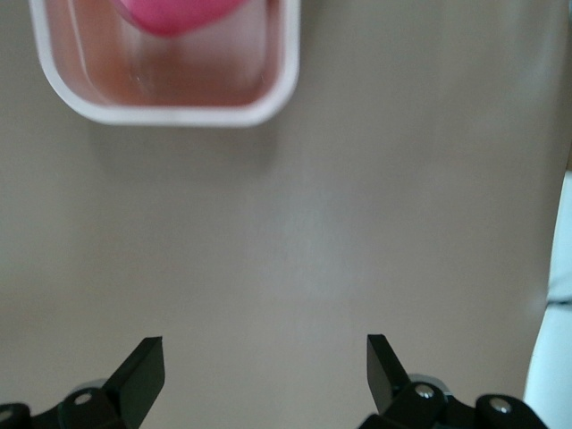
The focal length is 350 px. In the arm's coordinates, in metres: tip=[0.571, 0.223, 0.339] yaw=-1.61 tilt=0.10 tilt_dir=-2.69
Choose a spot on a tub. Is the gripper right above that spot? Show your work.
Tub: pixel (224, 111)
Where the gripper would land: (267, 211)
Gap right in the picture ≈ -0.036 m
Gap up in the picture ≈ 0.123 m
Picture right, in the arm's axes = (cos(yaw), sin(yaw)) = (cos(-1.61), sin(-1.61)) = (-0.039, -0.999)
Picture up, in the arm's axes = (-sin(yaw), cos(yaw)) = (0.999, -0.039)
Move = gap right × picture right + gap up × picture up = -0.036 × (-0.039, -0.999) + 0.123 × (0.999, -0.039) = (0.124, 0.031) m
Goal = tip + move = (0.571, 0.223) + (0.124, 0.031) = (0.695, 0.254) m
Distance to move = √(0.124² + 0.031²) = 0.128 m
Lined up (within 0.02 m)? 0.128 ≥ 0.02, so no
